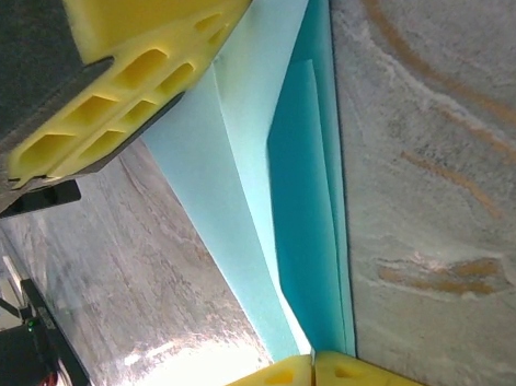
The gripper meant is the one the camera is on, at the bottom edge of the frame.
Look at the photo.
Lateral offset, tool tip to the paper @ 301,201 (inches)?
0.1 inches left
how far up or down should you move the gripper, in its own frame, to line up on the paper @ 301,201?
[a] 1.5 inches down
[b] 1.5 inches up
b
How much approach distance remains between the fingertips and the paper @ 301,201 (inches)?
0.4 inches
